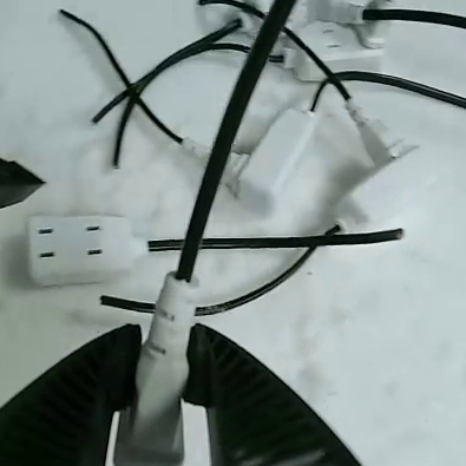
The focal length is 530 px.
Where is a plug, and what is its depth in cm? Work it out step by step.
Position in the image: (73, 250)
Edge pixels: (28, 250), (146, 250)
Apparent span = 146 − 28 = 118 px
Physical span ≈ 5.6 cm
Depth = focal length × physical span / apparent span = 530 × 5.6 / 118 = 25.2 cm
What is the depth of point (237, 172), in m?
0.262
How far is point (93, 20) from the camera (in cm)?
31.9
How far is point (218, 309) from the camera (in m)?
0.253
